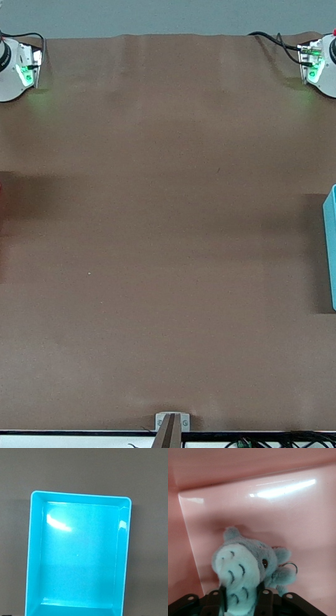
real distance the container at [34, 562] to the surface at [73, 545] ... 0.120 m
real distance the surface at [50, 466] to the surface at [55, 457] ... 0.030 m
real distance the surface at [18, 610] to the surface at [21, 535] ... 0.220 m
